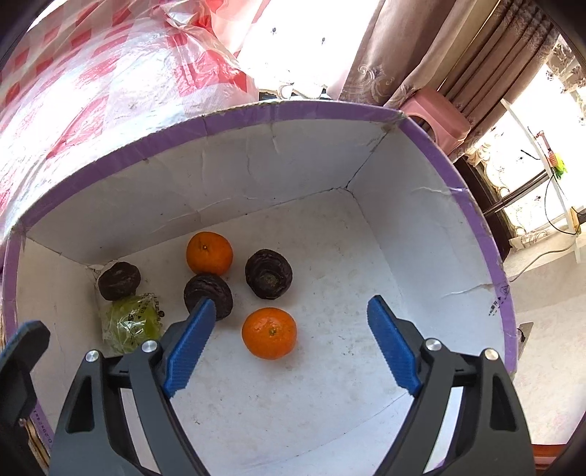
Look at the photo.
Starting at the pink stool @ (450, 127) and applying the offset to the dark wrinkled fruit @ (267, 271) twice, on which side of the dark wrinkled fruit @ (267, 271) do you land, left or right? Left.
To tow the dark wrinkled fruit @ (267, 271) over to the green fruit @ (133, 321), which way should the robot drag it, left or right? Left.
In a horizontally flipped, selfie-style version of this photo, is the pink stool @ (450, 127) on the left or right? Left.
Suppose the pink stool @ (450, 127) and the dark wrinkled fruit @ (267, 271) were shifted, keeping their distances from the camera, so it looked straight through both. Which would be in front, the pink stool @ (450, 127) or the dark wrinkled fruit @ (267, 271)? The dark wrinkled fruit.
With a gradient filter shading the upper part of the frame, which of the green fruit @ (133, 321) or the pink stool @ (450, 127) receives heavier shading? The pink stool.
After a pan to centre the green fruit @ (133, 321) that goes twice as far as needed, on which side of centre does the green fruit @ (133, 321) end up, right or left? Right.
